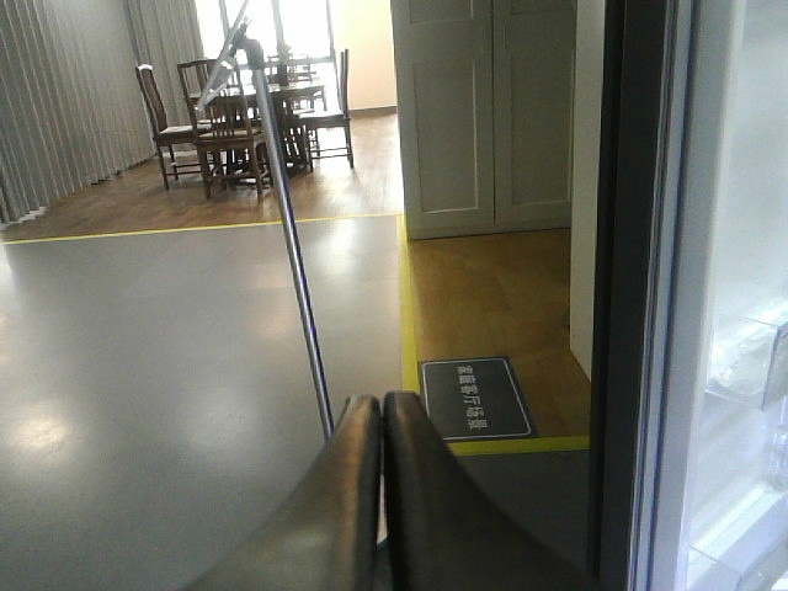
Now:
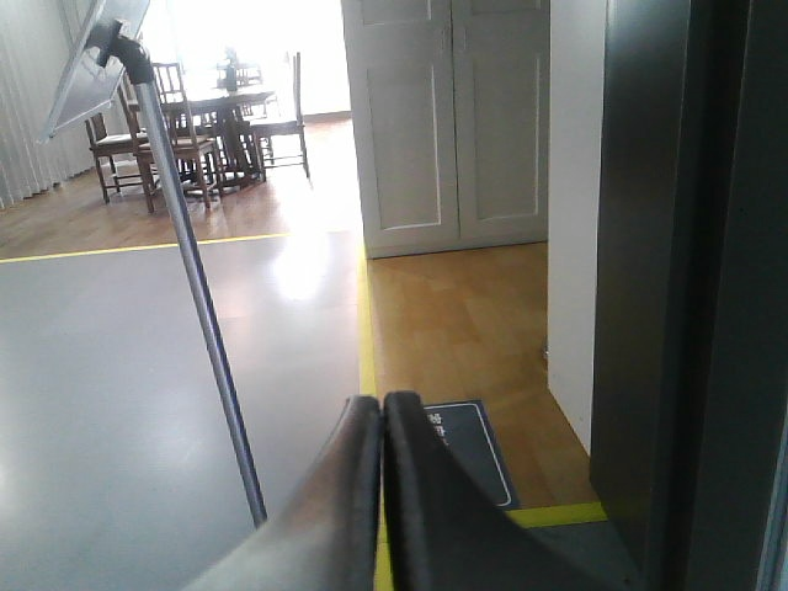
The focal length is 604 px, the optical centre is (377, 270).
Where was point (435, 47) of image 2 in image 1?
[476, 44]
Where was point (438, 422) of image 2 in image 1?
[470, 372]
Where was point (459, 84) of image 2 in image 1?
[498, 79]
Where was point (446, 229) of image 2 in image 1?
[482, 213]
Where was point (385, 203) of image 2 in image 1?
[426, 189]
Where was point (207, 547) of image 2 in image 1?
[274, 457]
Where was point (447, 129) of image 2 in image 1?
[485, 121]
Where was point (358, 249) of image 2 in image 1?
[400, 231]
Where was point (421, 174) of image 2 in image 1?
[460, 162]
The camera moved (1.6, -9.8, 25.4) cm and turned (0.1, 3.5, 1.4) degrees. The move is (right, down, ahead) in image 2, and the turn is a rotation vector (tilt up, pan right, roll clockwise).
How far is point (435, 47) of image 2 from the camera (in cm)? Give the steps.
Same point in image 1: (476, 44)
Lens distortion: small
With the camera's turn undone = (476, 44) rotated by (-0.1, -3.5, -1.4) degrees = (433, 45)
Parallax in x = 433 - 435 = -2 px, too small to triangulate
Depth ~ 260.6 cm
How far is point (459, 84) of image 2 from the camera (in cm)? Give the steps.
Same point in image 1: (498, 79)
Lens distortion: small
With the camera's turn undone = (498, 79) rotated by (-0.1, -3.5, -1.4) degrees = (455, 80)
Parallax in x = 455 - 459 = -4 px, too small to triangulate
Depth ~ 266.7 cm
